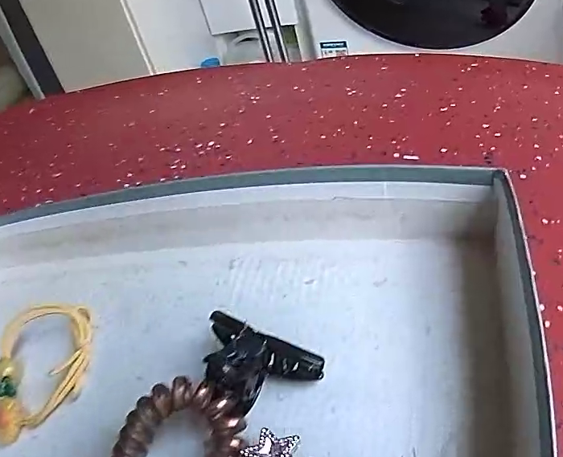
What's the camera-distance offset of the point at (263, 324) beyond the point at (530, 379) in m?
How much farther the point at (263, 324) is than the point at (530, 379) from the camera: 0.066 m.
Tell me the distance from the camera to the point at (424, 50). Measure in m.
The camera sees the point at (424, 50) at a depth of 1.097 m.
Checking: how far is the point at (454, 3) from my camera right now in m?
The distance from the camera to the point at (454, 3) is 0.983 m.
